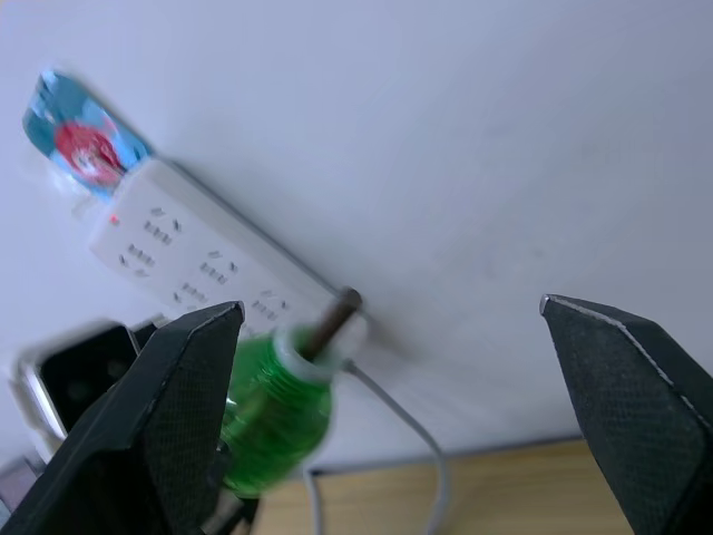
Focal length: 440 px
1. Of the point at <450, 340> and the point at <502, 172>, which lies nearer to the camera? Tell me briefly.
The point at <502, 172>, I think.
2. The point at <270, 196> vs the point at <538, 214>, which is nearer the lens? Tell me briefly.
The nearer one is the point at <538, 214>.
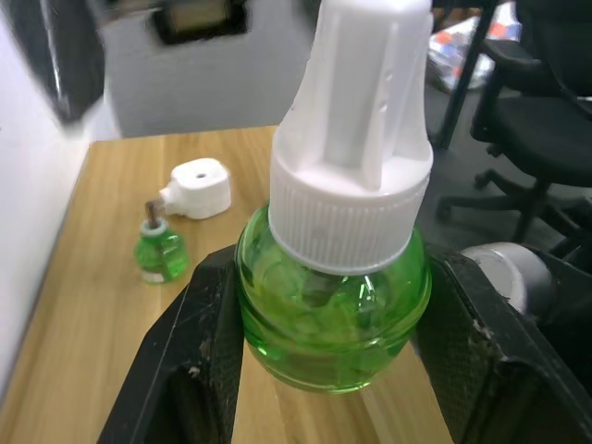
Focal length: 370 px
3. Of the mosquito repellent heater seen at <199, 188> and the point at <379, 320>, which lies nearer to the camera? Tell me briefly.
The point at <379, 320>, I think.
4. The point at <228, 304> vs the point at <62, 289>, which is nearer the lens? Tell me briefly.
The nearer one is the point at <228, 304>.
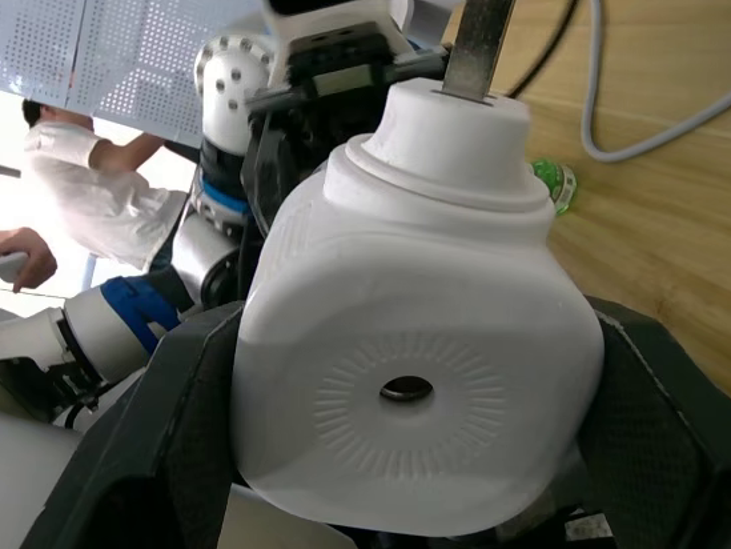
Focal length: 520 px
5. The point at <269, 100> vs the point at <430, 293>, which is nearer the lens? Tell me briefly.
The nearer one is the point at <430, 293>.
